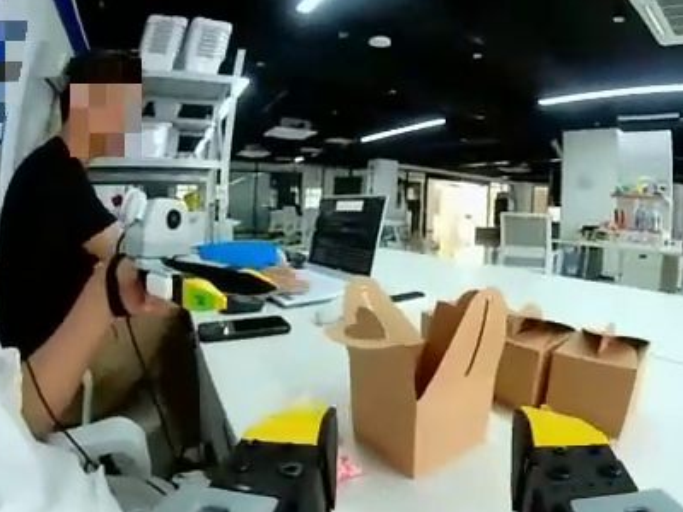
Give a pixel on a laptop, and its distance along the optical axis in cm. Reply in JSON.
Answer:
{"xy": [335, 246], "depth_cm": 106.8}

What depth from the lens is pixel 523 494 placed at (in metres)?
0.070

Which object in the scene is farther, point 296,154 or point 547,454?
point 296,154

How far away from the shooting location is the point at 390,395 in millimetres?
267

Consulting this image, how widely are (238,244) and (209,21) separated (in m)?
1.842

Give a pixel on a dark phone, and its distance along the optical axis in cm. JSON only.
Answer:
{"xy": [243, 331], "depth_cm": 60.9}

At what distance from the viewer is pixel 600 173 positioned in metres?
3.900

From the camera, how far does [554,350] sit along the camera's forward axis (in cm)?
32.9

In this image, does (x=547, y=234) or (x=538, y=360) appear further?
(x=547, y=234)

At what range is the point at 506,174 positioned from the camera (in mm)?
5301

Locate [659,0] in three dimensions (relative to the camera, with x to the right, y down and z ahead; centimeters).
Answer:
(180.8, -159.7, 109.3)

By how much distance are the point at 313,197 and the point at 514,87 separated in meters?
3.655

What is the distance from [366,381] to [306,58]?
4.119 meters

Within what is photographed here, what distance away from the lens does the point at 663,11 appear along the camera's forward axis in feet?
3.815

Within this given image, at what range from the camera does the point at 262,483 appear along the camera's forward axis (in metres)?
0.069

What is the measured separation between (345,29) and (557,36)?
2003mm

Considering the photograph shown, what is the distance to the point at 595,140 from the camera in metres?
3.963

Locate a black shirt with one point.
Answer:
[67, 260]

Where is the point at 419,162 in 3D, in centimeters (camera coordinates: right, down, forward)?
(121.9, -150.2, 555.5)

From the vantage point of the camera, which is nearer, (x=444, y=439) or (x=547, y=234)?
(x=444, y=439)
